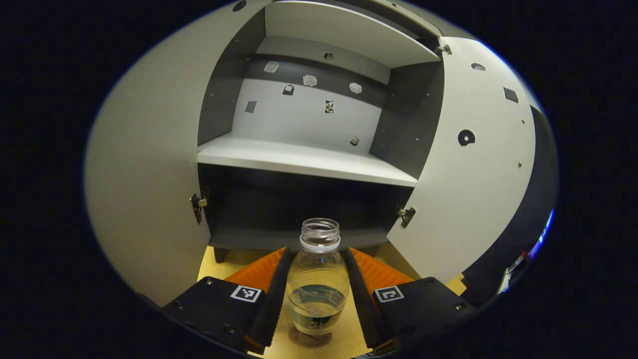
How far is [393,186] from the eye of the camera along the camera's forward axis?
395 millimetres

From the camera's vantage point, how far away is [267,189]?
477 mm

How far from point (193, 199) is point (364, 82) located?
0.578 meters

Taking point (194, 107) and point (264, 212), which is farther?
point (264, 212)

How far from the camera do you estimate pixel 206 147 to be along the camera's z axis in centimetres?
21.8

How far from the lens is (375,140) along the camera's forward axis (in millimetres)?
508

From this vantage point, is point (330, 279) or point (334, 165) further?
point (334, 165)

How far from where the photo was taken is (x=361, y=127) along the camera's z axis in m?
0.493

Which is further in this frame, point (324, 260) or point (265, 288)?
point (324, 260)

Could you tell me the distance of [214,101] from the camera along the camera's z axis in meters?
0.220

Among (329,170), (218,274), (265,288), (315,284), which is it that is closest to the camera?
(265,288)

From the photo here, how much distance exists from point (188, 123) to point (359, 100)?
0.481 metres

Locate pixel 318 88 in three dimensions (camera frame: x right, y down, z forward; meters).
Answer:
(0.001, -0.321, 0.405)

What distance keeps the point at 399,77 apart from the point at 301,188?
567 millimetres

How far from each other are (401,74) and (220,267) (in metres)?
0.858

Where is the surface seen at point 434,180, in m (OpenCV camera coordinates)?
(0.237, -0.003, 0.264)

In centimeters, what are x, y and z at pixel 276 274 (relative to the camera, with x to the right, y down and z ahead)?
(-3.0, 7.5, 9.3)

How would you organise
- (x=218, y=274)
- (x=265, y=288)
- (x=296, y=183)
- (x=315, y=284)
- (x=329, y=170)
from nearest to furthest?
(x=265, y=288)
(x=315, y=284)
(x=329, y=170)
(x=218, y=274)
(x=296, y=183)

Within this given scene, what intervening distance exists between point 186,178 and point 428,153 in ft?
1.483

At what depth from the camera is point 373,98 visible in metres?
0.452

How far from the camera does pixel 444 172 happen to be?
24.2cm

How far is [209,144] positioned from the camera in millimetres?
236

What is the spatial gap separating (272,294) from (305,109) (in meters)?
0.483
